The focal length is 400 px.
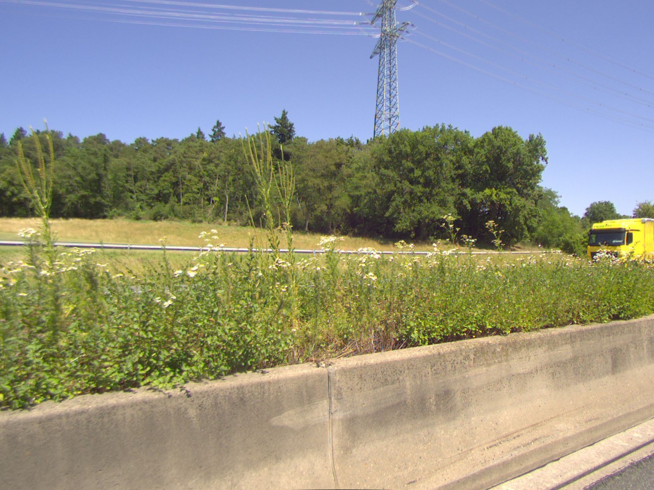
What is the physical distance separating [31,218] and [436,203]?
5606 centimetres

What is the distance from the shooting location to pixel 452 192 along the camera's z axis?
186ft

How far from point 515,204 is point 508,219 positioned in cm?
581

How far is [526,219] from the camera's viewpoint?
5746 centimetres

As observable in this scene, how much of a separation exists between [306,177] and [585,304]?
218 ft

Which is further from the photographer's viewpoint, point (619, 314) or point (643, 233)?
point (643, 233)

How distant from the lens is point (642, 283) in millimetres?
4429

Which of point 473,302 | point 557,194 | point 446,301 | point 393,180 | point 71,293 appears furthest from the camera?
point 557,194

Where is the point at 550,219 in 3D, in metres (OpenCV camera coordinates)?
(36.70, -3.97, 64.36)

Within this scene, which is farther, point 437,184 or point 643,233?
point 437,184

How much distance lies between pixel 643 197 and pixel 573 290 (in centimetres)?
7856

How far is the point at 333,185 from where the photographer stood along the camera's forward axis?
7114 cm

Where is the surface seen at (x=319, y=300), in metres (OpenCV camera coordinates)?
(-0.06, 0.50, 3.74)

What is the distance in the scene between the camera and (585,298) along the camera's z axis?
381 cm

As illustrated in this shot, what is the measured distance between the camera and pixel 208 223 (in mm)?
77236

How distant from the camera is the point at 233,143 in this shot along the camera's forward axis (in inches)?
126

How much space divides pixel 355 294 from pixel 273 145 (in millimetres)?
1281

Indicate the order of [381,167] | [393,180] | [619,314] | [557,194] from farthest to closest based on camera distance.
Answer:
[557,194] → [393,180] → [381,167] → [619,314]

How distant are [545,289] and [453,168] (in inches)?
2525

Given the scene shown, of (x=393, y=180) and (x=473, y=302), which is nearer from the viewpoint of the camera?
(x=473, y=302)

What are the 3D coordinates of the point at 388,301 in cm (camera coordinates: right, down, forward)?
(54, 47, 349)

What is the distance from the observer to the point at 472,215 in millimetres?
68621

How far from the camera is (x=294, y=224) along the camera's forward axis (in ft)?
255
